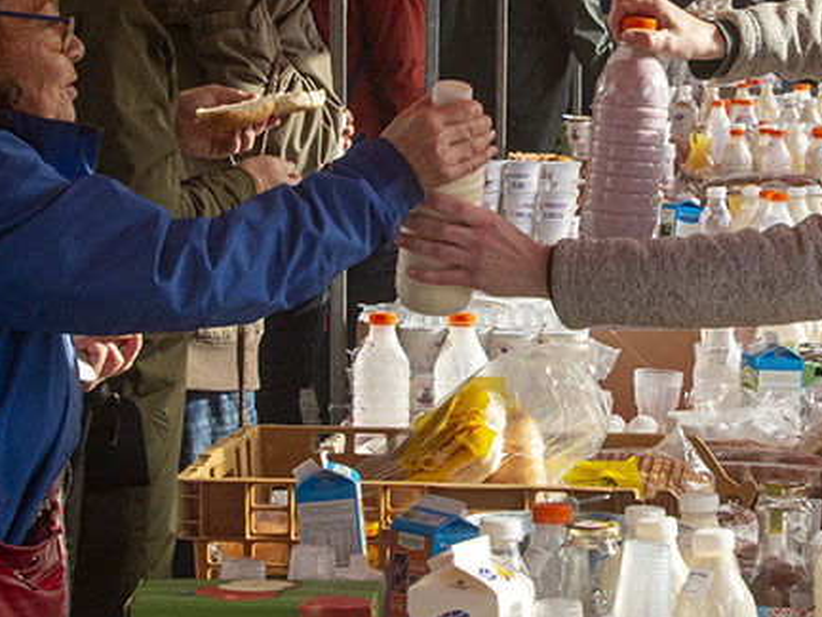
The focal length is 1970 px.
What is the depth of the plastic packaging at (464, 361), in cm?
439.8
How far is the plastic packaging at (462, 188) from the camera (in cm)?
298.2
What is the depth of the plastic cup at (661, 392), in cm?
442.2
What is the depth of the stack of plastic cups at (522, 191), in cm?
603.1
